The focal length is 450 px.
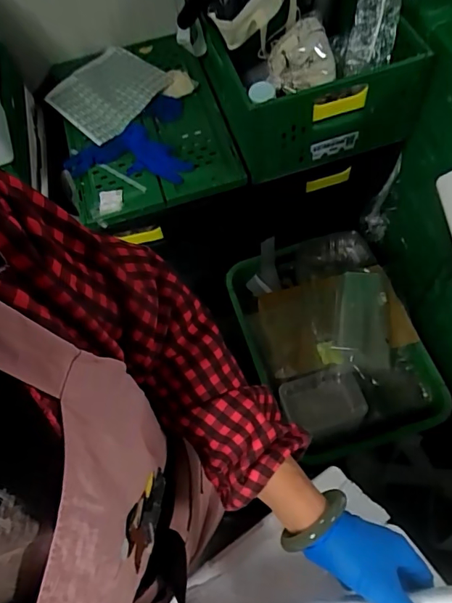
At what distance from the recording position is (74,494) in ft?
0.798

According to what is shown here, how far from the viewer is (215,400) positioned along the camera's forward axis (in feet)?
1.306

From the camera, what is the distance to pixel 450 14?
0.818m

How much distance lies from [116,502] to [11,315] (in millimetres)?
133

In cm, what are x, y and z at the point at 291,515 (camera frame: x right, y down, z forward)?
(5.7, 18.5, 38.7)

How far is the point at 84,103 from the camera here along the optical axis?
108.3cm

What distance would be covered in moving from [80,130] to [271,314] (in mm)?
615

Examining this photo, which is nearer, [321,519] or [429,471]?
[321,519]

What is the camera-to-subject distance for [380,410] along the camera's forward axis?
0.996 meters

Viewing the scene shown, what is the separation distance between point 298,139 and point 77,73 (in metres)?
0.600

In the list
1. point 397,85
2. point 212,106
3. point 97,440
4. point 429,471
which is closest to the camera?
point 97,440

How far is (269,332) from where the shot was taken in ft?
3.298

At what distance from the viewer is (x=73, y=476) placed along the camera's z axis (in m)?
0.245

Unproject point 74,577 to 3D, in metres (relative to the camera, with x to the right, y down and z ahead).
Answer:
(-0.083, 0.151, 0.242)

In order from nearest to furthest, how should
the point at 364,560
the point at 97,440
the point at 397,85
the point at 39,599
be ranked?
the point at 39,599
the point at 97,440
the point at 364,560
the point at 397,85

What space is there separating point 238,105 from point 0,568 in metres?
0.921

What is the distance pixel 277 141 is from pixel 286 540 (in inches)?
28.32

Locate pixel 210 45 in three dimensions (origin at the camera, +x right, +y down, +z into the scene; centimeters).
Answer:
(-3.3, -52.1, 94.5)

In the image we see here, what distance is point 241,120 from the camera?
977 millimetres

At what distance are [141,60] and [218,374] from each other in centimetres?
95.0

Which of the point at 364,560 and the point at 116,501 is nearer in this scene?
the point at 116,501

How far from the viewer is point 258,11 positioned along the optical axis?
2.509ft

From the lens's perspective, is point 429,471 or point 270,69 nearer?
point 270,69
